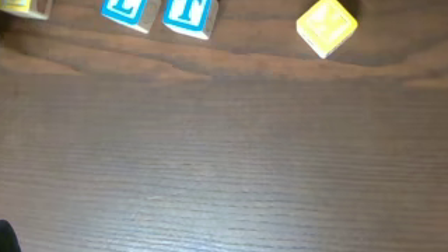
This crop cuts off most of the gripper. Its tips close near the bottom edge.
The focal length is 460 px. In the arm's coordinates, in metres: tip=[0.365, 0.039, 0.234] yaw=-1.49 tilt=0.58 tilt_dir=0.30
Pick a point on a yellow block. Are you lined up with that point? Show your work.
Yellow block: at (326, 24)
Spot straight below the gripper: (272, 173)
Error right in the image ≈ 0.038 m
Error up in the image ≈ 0.100 m
Image right, in the arm's axes = (cos(yaw), sin(yaw)) = (cos(-1.49), sin(-1.49)) = (0.081, -0.997)
Image up, in the arm's axes = (-sin(yaw), cos(yaw)) = (0.997, 0.081)
Move = error right * image right + error up * image up = 0.038 * (0.081, -0.997) + 0.100 * (0.997, 0.081) = (0.103, -0.030) m
New position = tip + move = (0.365, 0.039) + (0.103, -0.030) = (0.468, 0.009) m
Distance to move = sqrt(0.103^2 + (-0.030)^2) = 0.107 m
Lined up (within 0.02 m)? 0.107 >= 0.02, so no
